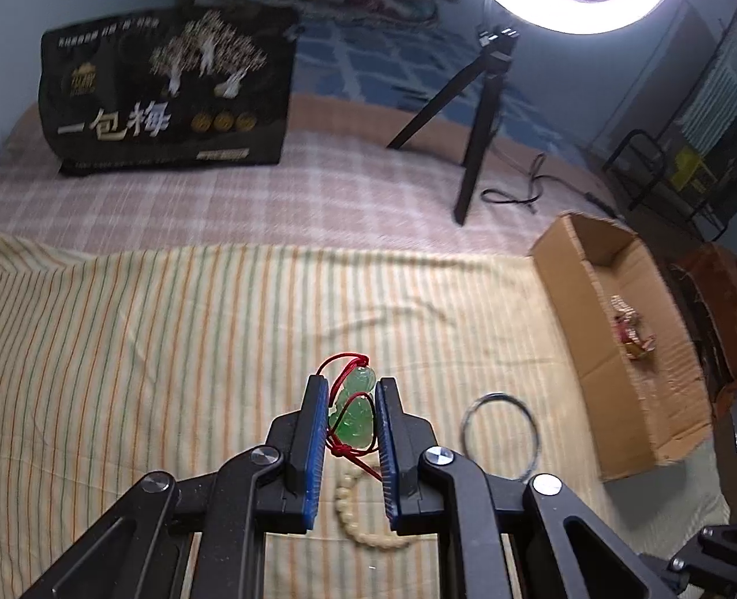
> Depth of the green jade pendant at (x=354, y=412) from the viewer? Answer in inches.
Roughly 4.6in
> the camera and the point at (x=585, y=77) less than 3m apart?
Yep
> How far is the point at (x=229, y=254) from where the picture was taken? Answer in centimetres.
Roughly 24.4cm
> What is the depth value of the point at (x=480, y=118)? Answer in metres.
Roughly 0.298m
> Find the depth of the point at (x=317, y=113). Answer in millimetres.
Roughly 389mm
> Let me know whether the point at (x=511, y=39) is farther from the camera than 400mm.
Nope
